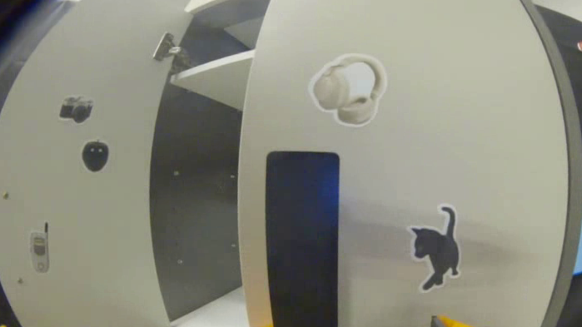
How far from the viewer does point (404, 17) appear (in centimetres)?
14.9

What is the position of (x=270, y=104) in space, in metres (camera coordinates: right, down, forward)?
(-0.013, -0.039, 0.152)

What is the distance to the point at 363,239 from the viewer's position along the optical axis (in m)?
0.130

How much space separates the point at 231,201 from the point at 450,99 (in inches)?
18.93

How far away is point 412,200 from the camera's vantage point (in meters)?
0.129

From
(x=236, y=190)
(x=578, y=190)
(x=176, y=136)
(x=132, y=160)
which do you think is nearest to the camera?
(x=578, y=190)

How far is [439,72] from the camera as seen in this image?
138 millimetres

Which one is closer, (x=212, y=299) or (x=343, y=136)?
(x=343, y=136)

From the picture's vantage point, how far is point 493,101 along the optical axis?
0.426 ft

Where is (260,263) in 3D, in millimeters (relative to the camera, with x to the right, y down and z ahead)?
(-19, 60, 135)

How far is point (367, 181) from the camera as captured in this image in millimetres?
135

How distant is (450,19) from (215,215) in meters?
0.493

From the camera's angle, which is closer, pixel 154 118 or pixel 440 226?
pixel 440 226

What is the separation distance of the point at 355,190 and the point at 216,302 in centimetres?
44.9

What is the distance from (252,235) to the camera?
0.455 ft

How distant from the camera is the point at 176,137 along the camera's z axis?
417 mm

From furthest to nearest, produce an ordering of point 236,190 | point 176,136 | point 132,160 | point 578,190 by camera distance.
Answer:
point 236,190
point 176,136
point 132,160
point 578,190

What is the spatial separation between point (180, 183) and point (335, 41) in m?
0.360

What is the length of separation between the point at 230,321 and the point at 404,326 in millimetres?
351

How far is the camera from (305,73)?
0.152m

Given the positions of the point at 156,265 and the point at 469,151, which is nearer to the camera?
the point at 469,151

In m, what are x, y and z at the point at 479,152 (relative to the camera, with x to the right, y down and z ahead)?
(0.107, -0.012, 0.127)
